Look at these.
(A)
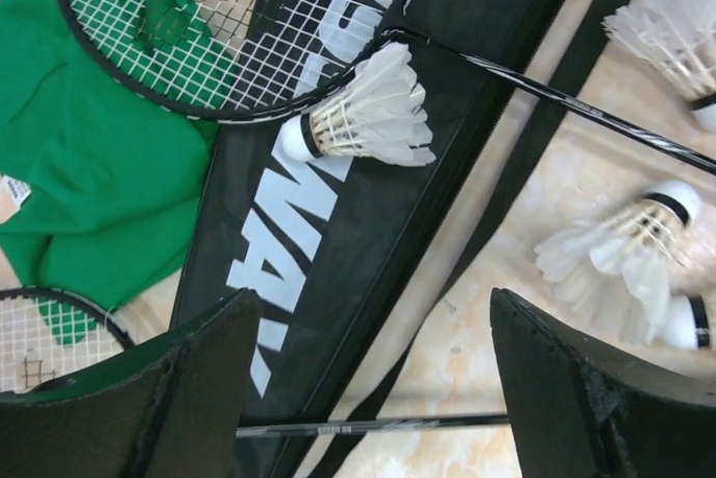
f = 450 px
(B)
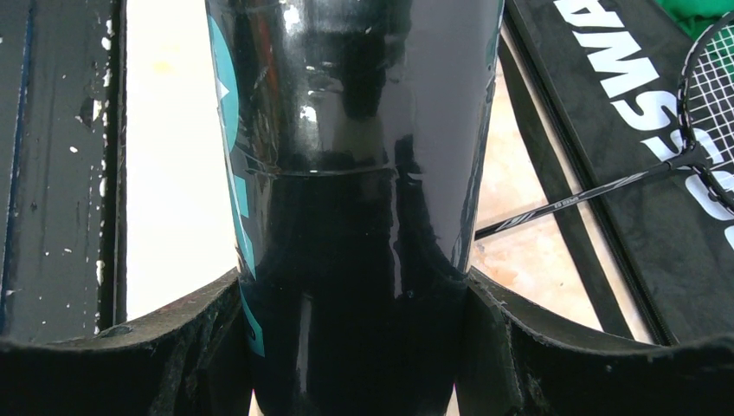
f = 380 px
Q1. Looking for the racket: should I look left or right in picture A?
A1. Left.

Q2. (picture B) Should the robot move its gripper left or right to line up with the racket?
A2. Right.

